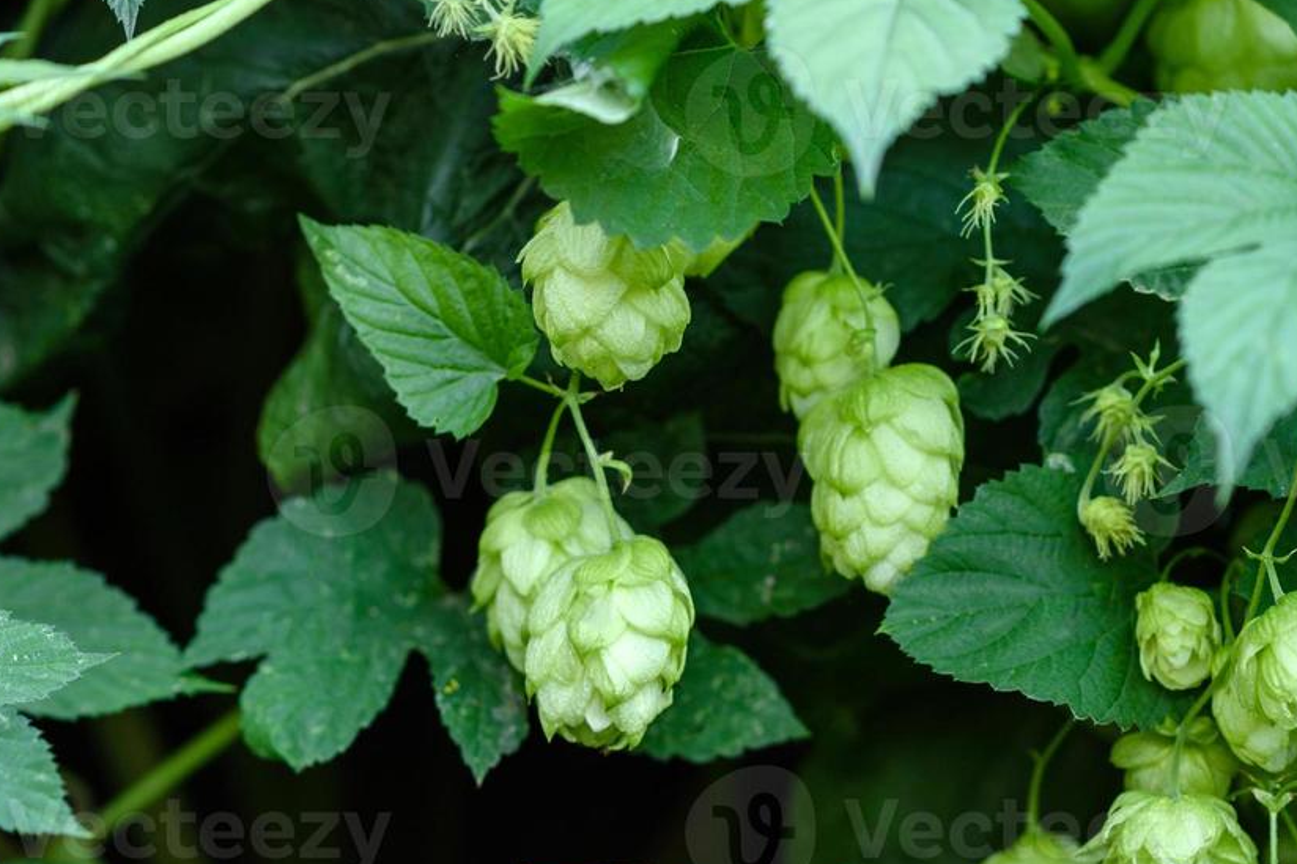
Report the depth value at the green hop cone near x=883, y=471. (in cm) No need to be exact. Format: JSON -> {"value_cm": 53}
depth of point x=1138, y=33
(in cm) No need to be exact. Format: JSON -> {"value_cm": 61}
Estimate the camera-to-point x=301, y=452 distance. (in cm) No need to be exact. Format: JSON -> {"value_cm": 63}
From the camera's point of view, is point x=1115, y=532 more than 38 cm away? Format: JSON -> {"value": true}
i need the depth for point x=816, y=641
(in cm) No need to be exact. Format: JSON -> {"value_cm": 64}
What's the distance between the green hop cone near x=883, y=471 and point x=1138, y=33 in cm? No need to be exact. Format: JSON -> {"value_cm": 14}
